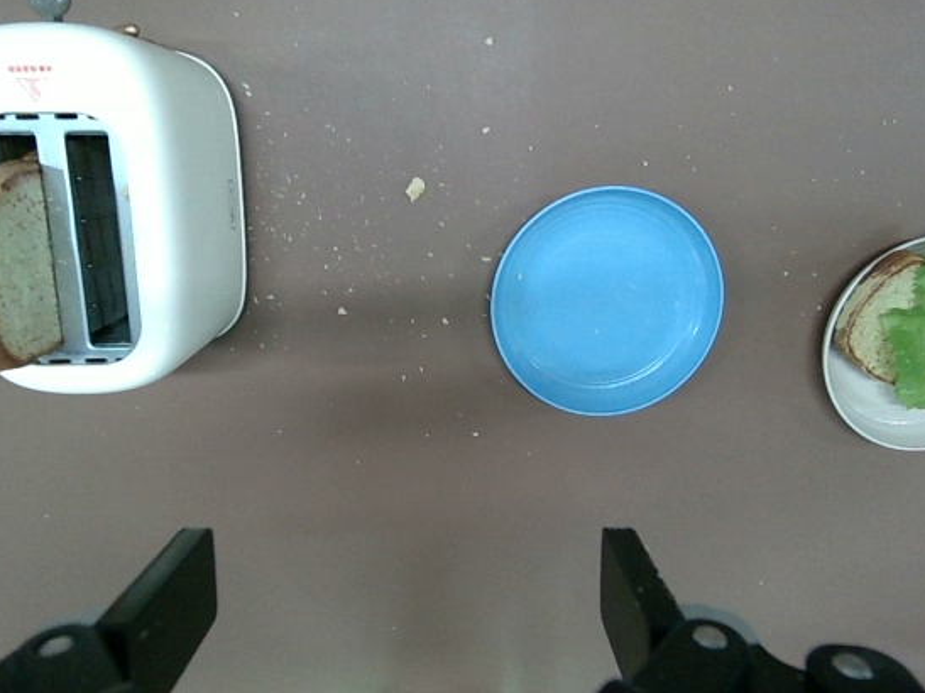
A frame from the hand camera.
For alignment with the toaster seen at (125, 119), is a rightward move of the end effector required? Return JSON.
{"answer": false}
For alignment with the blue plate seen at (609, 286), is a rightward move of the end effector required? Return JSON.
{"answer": true}
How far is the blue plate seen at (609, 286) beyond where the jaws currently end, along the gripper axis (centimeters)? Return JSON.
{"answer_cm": 41}
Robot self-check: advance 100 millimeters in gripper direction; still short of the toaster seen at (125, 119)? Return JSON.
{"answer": true}
